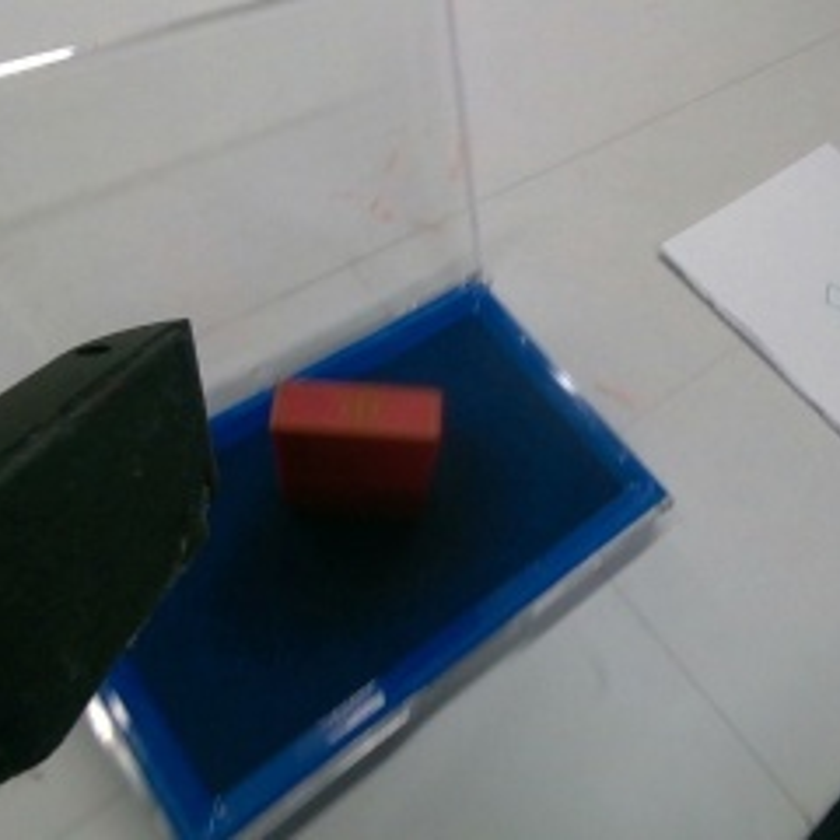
The shallow blue box sits 17.2 cm from the camera.
The width across the small red block works out to 3.4 cm.
The distance from the camera to the small red block is 15.6 cm.
